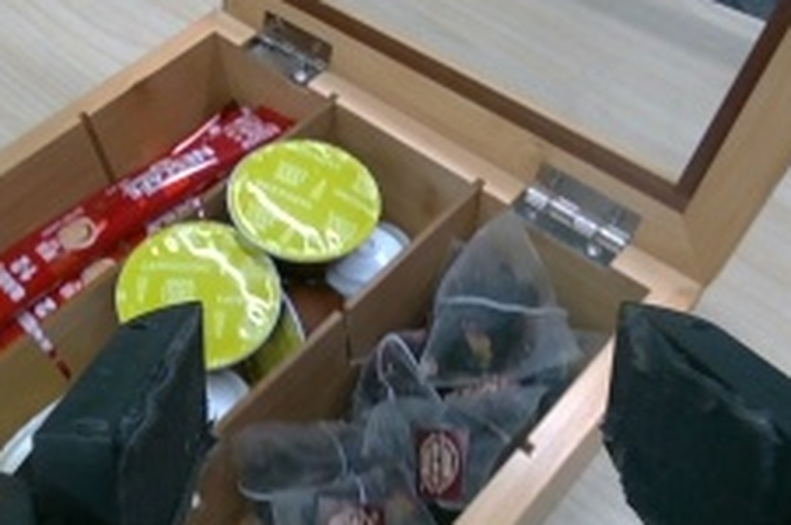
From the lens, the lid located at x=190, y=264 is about 25 centimeters away.
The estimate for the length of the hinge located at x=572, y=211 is 4 centimeters.
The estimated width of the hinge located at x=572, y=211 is 2 centimeters.
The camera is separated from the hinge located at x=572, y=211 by 25 centimeters.
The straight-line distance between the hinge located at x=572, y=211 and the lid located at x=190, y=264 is 13 centimeters.
